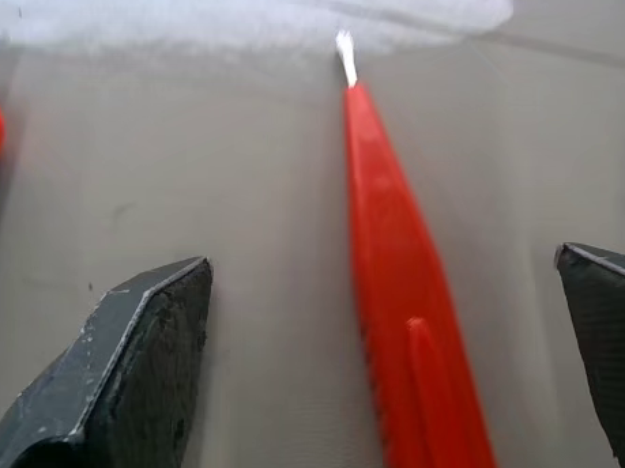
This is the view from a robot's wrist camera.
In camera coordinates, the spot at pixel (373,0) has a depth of 15 centimetres.
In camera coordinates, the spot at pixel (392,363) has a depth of 9 centimetres.
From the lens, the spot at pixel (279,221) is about 11 centimetres away.
